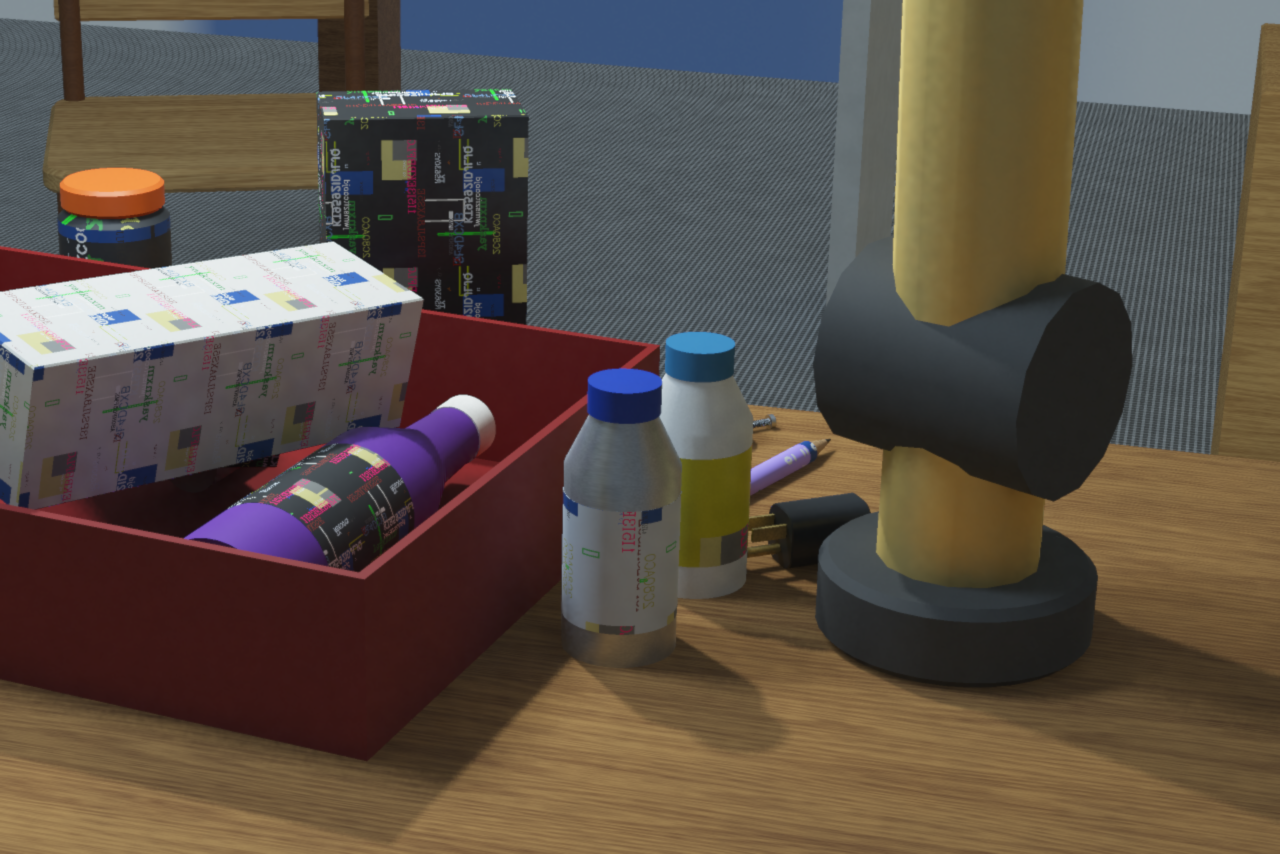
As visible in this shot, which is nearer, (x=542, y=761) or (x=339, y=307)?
(x=542, y=761)

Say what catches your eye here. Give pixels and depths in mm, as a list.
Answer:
- bottle [709,461]: 1011 mm

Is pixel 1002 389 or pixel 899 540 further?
pixel 899 540

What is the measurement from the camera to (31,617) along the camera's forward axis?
0.927 metres

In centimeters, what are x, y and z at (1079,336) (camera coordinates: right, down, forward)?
(17.3, -3.6, 93.0)

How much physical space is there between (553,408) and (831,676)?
248 mm

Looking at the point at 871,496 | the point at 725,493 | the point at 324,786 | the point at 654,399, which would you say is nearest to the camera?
the point at 324,786

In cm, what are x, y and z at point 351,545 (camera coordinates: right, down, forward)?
(-11.9, 4.9, 97.3)

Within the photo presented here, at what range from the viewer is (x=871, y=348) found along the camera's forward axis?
37.30 inches

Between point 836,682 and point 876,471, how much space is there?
24.0 cm

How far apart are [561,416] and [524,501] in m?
0.052

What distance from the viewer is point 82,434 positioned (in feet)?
3.127

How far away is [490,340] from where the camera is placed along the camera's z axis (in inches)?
45.37

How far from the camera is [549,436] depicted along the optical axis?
1.010 m

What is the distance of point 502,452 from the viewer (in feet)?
3.839

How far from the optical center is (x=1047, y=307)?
91.5 cm

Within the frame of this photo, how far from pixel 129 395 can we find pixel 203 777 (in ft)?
0.572

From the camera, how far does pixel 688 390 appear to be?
39.75 inches
